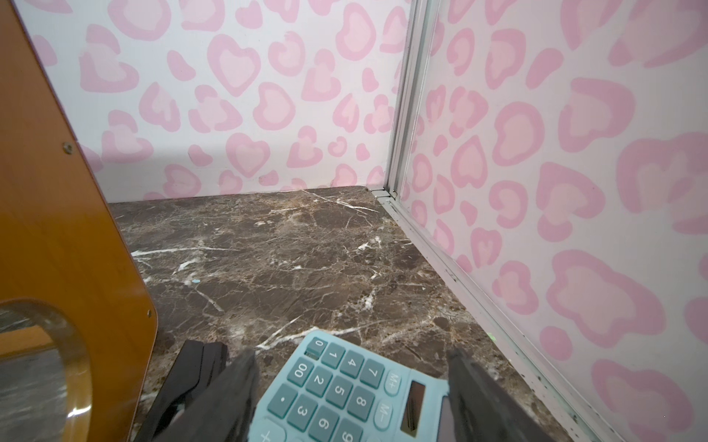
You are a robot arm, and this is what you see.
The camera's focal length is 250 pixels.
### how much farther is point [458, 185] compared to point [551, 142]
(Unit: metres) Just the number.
0.127

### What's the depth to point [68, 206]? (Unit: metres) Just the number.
0.145

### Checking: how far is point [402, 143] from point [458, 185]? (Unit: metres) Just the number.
0.167

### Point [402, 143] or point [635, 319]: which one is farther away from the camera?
point [402, 143]

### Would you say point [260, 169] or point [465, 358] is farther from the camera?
point [260, 169]

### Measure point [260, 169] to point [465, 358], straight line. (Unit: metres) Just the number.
0.472

